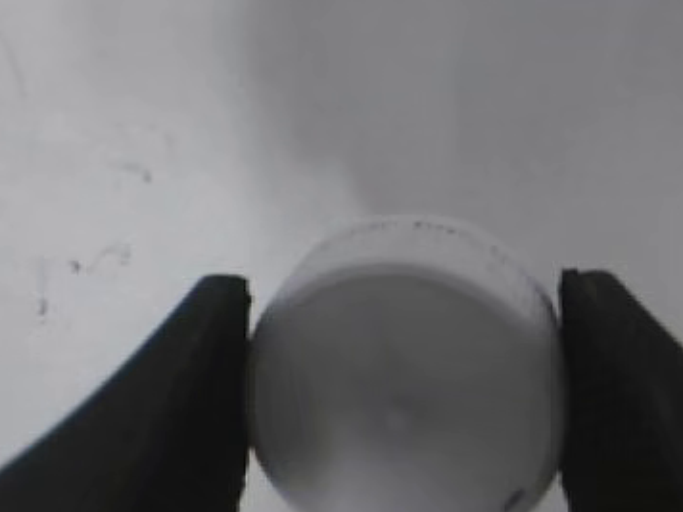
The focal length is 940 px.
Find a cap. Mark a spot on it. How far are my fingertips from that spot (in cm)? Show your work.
Where the fingertips would meet: pixel (407, 346), depth ≈ 12.1 cm
Cap: pixel (405, 382), depth ≈ 10.9 cm
Ahead = object depth - fingertip depth = 10.9 - 12.1 = -1.2 cm
Right of the fingertips ≈ 0.0 cm
Down from the fingertips ≈ 0.1 cm
Total distance = √(ahead² + right² + down²) = √((-1.2)² + 0.0² + 0.1²) = 1.2 cm
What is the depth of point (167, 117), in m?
0.16
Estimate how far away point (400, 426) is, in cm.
11.0
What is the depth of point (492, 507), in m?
0.11
